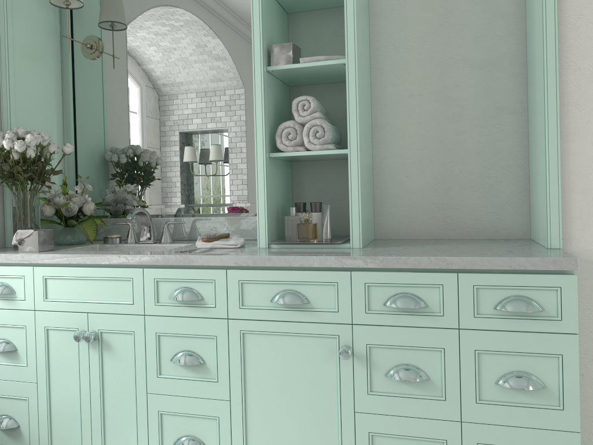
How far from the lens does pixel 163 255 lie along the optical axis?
226 centimetres

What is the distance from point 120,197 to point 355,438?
1.97 meters

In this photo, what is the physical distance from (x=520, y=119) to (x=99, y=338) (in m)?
2.27

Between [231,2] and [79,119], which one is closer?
[231,2]

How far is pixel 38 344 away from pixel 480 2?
108 inches

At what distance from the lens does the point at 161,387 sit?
228cm

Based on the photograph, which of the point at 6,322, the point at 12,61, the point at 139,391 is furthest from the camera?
the point at 12,61

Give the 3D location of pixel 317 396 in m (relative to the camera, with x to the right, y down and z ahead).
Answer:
(0.09, 0.80, 2.09)

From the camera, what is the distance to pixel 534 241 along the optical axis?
239 cm

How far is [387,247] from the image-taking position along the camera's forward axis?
234cm

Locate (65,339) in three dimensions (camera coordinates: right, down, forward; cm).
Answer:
(-109, 66, 242)

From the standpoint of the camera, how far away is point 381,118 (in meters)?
2.71

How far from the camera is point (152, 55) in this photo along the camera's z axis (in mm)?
3074

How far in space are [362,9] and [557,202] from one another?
1257 mm

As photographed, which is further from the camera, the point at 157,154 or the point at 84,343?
the point at 157,154

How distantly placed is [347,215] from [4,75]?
2042 mm

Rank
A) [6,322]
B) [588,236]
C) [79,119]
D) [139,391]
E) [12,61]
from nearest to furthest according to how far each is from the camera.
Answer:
[588,236]
[139,391]
[6,322]
[12,61]
[79,119]

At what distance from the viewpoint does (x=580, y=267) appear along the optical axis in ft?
6.84

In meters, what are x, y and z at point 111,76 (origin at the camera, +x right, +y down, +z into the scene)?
(-1.14, -0.76, 3.15)

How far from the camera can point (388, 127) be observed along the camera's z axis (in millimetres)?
2701

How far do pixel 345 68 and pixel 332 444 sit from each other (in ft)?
5.48

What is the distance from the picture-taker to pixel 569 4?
81.9 inches

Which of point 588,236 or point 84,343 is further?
point 84,343
